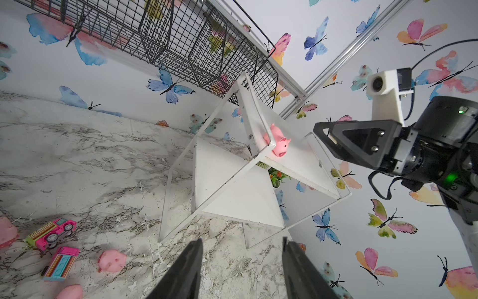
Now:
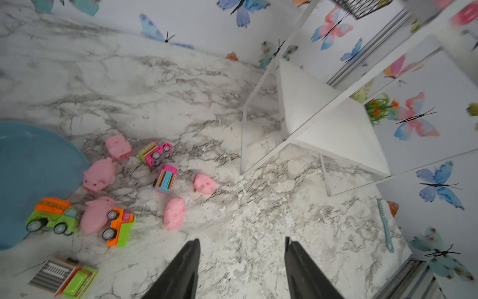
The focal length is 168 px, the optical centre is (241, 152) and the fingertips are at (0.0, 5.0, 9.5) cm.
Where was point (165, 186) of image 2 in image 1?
[58, 275]
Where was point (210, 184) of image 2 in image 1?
[120, 260]
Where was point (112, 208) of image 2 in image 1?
out of view
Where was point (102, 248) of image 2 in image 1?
out of view
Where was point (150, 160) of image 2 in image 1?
[43, 244]
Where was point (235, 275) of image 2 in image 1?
out of view
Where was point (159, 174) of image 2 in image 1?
[53, 260]
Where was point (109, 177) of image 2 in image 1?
out of view
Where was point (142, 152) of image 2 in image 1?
[32, 236]
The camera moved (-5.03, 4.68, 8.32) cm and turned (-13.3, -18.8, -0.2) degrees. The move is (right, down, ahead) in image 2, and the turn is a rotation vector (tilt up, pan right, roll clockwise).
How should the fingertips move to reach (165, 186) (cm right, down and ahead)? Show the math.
Same point in image 1: (58, 275)
Lens distortion: small, but non-square pixels can throw off triangulation
Depth: about 27.2 cm
Right of the camera: about -12.3 cm
Down from the camera: about 5.3 cm
From the fingertips = (right, down, depth) - fingertips = (-12.3, 5.3, 27.2) - (0.0, 5.0, 9.5) = (-12.3, 0.3, 17.7) cm
Between the fingers? no
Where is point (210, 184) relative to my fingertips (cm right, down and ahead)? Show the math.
Same point in image 1: (120, 260)
Lens distortion: small, but non-square pixels can throw off triangulation
Depth: about 31.8 cm
Right of the camera: about -5.8 cm
Down from the camera: about 5.7 cm
From the fingertips = (right, down, depth) - fingertips = (-5.8, 5.7, 31.8) - (0.0, 5.0, 9.5) = (-5.8, 0.7, 22.3) cm
Between the fingers? no
